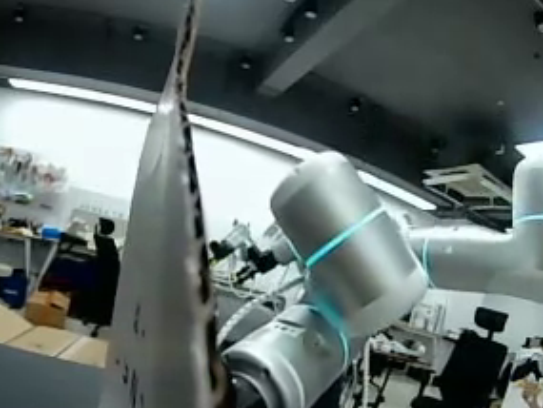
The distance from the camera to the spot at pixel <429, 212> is six hundred fifty-seven centimetres.
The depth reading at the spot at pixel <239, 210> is five hundred nineteen centimetres.
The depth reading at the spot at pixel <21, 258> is three hundred seventy-six centimetres.
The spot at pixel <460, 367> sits two hundred seventy-four centimetres from the camera.
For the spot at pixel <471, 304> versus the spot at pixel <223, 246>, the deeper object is the spot at pixel <471, 304>.
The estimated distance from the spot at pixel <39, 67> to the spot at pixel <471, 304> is seven hundred twelve centimetres.
